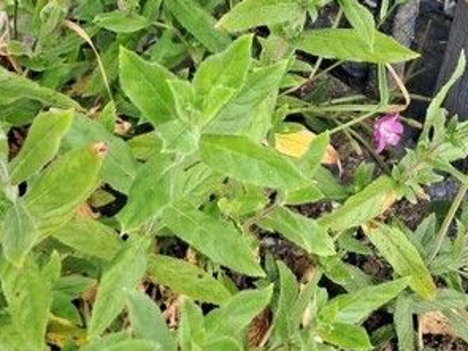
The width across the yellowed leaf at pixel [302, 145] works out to 14 mm.
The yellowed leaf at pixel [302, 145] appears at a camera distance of 772 mm.
